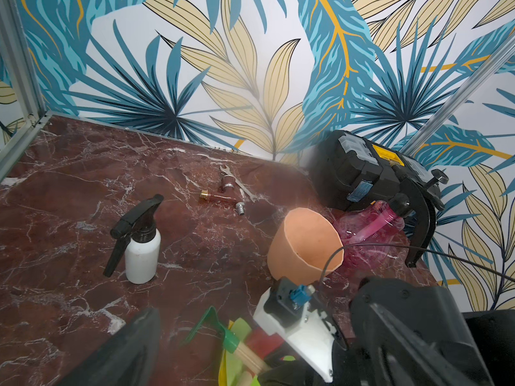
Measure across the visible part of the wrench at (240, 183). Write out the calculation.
Real size ≈ 13.9 cm
Edges: (221, 165), (255, 198)
Size in the image = √((255 - 221)² + (198 - 165)²) = 47 px
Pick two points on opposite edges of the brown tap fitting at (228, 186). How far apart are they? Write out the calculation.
Real size ≈ 7.0 cm
Edges: (223, 201), (233, 177)
Size in the image = √((233 - 223)² + (201 - 177)²) = 26 px
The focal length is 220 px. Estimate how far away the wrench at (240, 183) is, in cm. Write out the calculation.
Distance from the camera = focal length × real size / size in the image = 220 × 13.9 / 47 = 65.1 cm
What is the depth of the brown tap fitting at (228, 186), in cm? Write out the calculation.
Distance from the camera = focal length × real size / size in the image = 220 × 7.0 / 26 = 59.2 cm
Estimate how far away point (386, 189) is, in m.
0.67
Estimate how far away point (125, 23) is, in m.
0.46
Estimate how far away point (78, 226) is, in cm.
39.0
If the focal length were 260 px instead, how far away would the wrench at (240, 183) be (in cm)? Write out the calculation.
Distance from the camera = focal length × real size / size in the image = 260 × 13.9 / 47 = 76.9 cm
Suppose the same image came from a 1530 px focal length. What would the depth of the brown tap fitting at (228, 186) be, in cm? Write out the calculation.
Distance from the camera = focal length × real size / size in the image = 1530 × 7.0 / 26 = 411.9 cm
